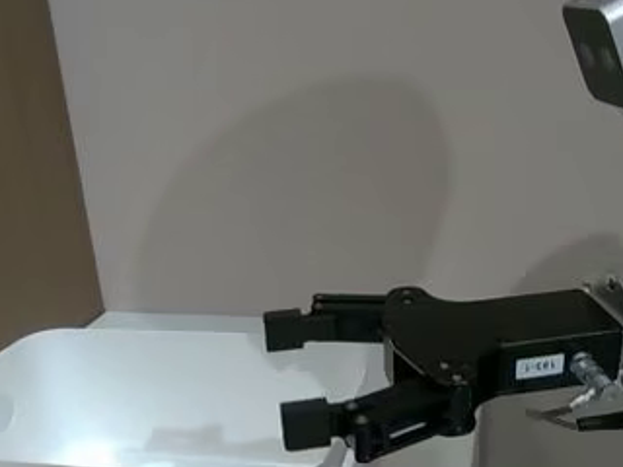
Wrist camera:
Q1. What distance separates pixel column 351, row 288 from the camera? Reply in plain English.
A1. Along the camera's viewing axis, pixel column 351, row 288 is 903 millimetres out.

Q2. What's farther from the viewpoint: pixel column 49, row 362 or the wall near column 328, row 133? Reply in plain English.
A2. Ranking pixel column 49, row 362 and the wall near column 328, row 133 by depth, the farther comes out as the wall near column 328, row 133.

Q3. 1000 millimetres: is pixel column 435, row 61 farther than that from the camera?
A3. No.

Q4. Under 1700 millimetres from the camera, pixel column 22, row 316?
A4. Yes.

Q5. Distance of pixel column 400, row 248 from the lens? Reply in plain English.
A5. Pixel column 400, row 248 sits 873 millimetres from the camera.

